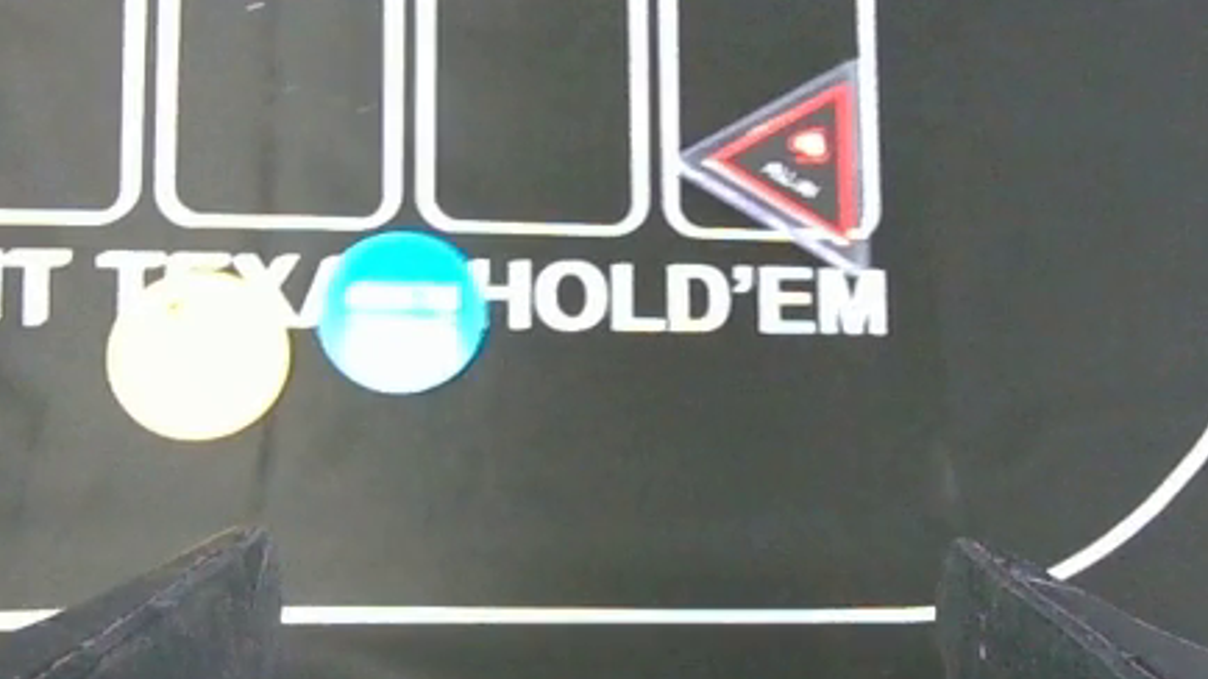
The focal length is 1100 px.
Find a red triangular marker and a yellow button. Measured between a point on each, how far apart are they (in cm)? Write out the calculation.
Red triangular marker: pixel (797, 162), depth ≈ 36.4 cm
Yellow button: pixel (201, 354), depth ≈ 32.9 cm
Difference across the image ≈ 19.6 cm
Depth difference = 36.4 - 32.9 = 3.5 cm
Straight-line distance = √(difference across the image² + depth difference²) = √(19.6² + 3.5²) = 19.9 cm
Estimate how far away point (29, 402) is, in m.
0.322
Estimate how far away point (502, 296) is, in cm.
34.6
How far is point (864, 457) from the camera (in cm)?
36.0
